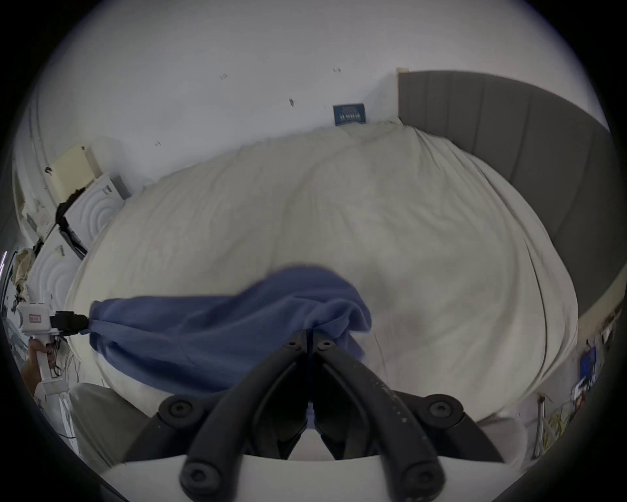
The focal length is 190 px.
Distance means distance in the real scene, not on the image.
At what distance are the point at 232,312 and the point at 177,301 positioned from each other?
0.120 m

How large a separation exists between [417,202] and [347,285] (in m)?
0.213

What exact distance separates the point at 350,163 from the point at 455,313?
0.403 metres

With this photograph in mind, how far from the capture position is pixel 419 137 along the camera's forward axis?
0.502 metres

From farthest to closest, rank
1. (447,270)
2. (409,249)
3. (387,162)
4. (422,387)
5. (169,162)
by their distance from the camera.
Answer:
(169,162) → (387,162) → (409,249) → (447,270) → (422,387)

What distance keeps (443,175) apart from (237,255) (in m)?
0.466

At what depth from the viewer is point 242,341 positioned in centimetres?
18.5

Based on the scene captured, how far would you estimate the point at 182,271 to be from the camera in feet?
0.968

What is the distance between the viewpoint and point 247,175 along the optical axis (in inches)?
20.29

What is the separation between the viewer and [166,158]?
946mm

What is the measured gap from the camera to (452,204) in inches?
10.98

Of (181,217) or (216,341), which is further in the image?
(181,217)

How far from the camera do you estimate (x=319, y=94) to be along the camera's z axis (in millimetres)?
780

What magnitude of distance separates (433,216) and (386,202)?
89 millimetres

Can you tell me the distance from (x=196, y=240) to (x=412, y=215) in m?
0.426

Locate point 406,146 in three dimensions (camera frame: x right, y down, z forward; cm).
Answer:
(28.3, -32.3, 46.5)

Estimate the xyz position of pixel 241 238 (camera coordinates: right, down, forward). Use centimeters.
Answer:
(-13.2, -2.5, 32.3)

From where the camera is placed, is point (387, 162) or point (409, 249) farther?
point (387, 162)

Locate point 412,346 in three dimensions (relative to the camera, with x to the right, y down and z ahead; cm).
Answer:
(10.6, 10.2, 16.4)

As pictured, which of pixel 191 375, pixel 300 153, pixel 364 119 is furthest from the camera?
pixel 364 119

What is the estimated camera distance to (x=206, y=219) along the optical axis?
0.391 metres

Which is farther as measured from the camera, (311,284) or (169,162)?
(169,162)

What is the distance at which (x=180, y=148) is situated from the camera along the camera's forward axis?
3.008 ft
